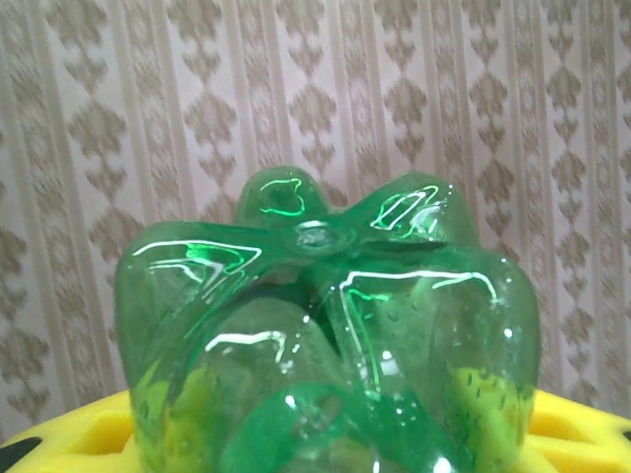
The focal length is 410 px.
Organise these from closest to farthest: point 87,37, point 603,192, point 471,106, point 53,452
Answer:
point 53,452, point 87,37, point 471,106, point 603,192

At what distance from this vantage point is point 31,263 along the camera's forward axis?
52.5cm

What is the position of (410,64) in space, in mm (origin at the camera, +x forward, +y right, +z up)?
(605, 141, 254)

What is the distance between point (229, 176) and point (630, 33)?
0.710m

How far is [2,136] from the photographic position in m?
0.507

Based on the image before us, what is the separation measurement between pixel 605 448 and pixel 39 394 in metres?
0.654

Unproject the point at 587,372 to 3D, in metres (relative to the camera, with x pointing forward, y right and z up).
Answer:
(0.720, 0.488, -0.244)

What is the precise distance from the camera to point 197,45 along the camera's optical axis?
543 mm

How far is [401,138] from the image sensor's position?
613 millimetres

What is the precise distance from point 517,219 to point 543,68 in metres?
0.246

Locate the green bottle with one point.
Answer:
[330,323]

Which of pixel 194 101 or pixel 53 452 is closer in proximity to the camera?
pixel 53 452

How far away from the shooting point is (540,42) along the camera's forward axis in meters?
0.647

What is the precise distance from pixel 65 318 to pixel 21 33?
0.356 meters

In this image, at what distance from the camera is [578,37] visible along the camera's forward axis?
66.0cm

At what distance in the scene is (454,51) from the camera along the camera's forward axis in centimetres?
61.8

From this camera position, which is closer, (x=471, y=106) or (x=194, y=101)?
(x=194, y=101)

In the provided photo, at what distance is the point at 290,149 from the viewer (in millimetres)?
581
